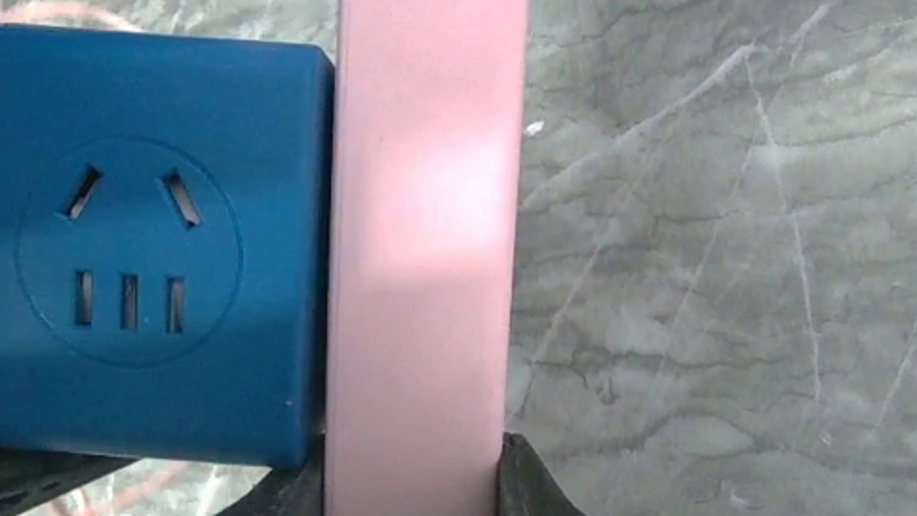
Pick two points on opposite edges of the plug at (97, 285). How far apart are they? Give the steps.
Physical span ≈ 5.6 cm
Endpoints: (86, 451), (114, 33)
Span in pixels = √((114 − 86)² + (451 − 33)²) = 419 px
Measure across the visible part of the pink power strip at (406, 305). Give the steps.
Physical span ≈ 2.6 cm
Endpoints: (329, 301), (508, 311)
Span in pixels = √((508 − 329)² + (311 − 301)²) = 179 px
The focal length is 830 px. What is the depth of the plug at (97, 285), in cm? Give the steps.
Distance = focal length × physical span ÷ span in pixels = 830 × 5.6 ÷ 419 = 11.1 cm
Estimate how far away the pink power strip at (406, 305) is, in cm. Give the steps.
Distance = focal length × physical span ÷ span in pixels = 830 × 2.6 ÷ 179 = 12.1 cm
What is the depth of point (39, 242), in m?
0.111
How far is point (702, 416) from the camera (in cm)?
16.5
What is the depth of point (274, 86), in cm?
10.8
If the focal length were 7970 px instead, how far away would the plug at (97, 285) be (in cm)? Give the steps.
Distance = focal length × physical span ÷ span in pixels = 7970 × 5.6 ÷ 419 = 106.5 cm
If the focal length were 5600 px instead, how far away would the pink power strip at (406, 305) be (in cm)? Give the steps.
Distance = focal length × physical span ÷ span in pixels = 5600 × 2.6 ÷ 179 = 81.3 cm
